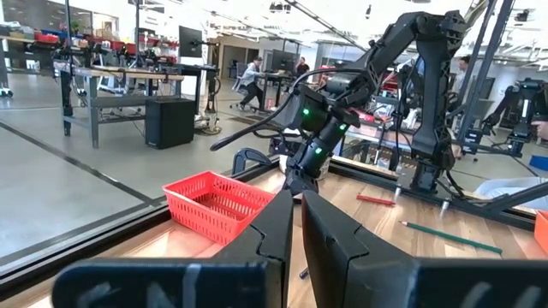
For this image, is the spot at <422, 40> less than 3 ft away from the camera?
yes
The spot at <57, 228> is less than 3 ft from camera, true?
no
What distance separates the spot at <348, 25> from the camera, in feet? Just the number.
13.6
From where this photo was taken, how far away is the spot at <74, 155>, in feet? Just the number.
9.0
what is distance of the spot at <312, 237> to the camera
Report lengths in feet. Just the number.
0.3
what depth is the spot at <20, 124> at
Report lengths in feet. Just the number.
11.0
distance from the spot at <57, 228> to the spot at <74, 155>, in feet? Just the number.
4.4
